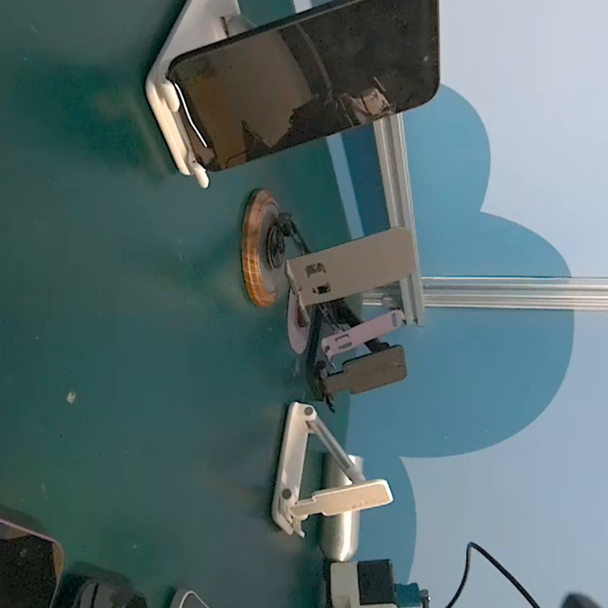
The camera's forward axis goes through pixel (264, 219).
**Relative to the camera, what is the 3D location of the phone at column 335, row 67? Give three values in inches along the axes x right, y down, z forward.**
(1.7, -4.0, 12.1)

